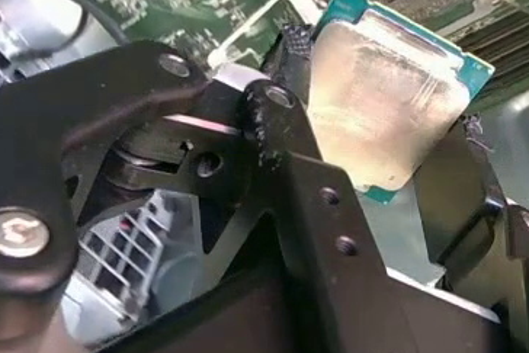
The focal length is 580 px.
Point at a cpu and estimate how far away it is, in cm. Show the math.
Pixel: (387, 95)
Endpoints: (310, 61), (441, 136)
Size in the image = sqrt((441 - 310)**2 + (136 - 61)**2) = 151 px
Physical size ~ 4.0 cm
Depth = focal length * physical size / size in the image = 580 * 4.0 / 151 = 15.4 cm
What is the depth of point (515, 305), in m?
0.092
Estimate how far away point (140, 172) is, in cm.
9.9
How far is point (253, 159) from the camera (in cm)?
10.0
